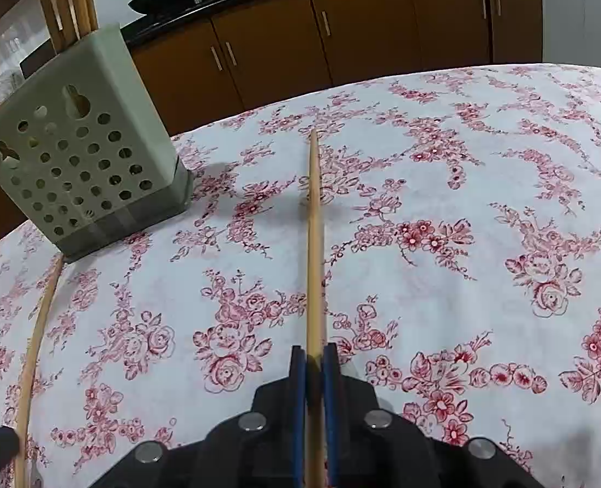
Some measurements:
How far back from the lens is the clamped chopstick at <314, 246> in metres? approximately 0.167 m
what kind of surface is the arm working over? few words white cloth with red floral print
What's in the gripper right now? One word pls chopstick
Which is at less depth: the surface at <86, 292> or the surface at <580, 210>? the surface at <580, 210>
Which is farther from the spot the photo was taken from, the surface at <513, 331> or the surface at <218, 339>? the surface at <218, 339>
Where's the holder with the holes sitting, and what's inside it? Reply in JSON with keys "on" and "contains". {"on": "tablecloth", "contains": "wooden sticks"}
